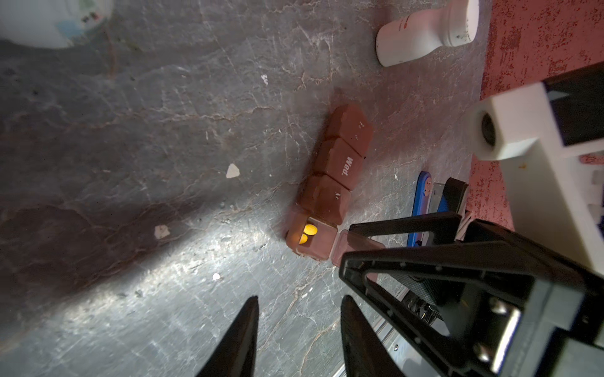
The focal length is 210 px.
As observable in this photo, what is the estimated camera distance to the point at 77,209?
0.091m

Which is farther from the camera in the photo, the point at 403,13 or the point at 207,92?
the point at 403,13

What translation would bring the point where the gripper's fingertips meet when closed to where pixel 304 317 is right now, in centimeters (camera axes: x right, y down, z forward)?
(0.5, 6.2, 10.3)

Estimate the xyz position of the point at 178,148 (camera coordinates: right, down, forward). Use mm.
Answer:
(-64, -19, 111)

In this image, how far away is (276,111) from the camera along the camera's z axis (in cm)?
14.6

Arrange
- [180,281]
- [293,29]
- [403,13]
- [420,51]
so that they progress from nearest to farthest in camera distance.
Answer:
[180,281] → [293,29] → [420,51] → [403,13]

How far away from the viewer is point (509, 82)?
0.485m

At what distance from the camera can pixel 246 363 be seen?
78 millimetres

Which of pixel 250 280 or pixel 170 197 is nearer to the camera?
pixel 170 197

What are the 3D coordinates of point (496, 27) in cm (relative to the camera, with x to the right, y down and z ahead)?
(44.8, -34.0, 48.4)

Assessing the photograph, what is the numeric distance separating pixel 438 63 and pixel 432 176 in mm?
161

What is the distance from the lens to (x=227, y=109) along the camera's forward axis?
125mm

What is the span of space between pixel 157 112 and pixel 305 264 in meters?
0.149

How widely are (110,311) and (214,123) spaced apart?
102 mm

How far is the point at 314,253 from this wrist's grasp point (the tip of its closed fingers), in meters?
0.068

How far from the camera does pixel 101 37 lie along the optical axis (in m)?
0.088

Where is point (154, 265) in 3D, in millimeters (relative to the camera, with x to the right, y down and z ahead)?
(-76, 39, 112)

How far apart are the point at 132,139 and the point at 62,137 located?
0.073ft

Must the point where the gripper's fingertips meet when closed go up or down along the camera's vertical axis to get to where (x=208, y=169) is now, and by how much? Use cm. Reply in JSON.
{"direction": "up", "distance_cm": 6.0}

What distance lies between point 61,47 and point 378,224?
0.623 ft

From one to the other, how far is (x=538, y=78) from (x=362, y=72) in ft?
1.735

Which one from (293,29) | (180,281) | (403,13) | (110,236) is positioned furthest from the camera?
(403,13)

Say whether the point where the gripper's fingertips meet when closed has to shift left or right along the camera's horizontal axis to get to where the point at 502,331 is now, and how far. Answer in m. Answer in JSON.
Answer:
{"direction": "right", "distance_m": 0.084}

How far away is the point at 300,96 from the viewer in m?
0.158

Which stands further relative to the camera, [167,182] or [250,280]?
[250,280]

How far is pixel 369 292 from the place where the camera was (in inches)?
4.69

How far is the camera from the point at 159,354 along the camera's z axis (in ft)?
0.394
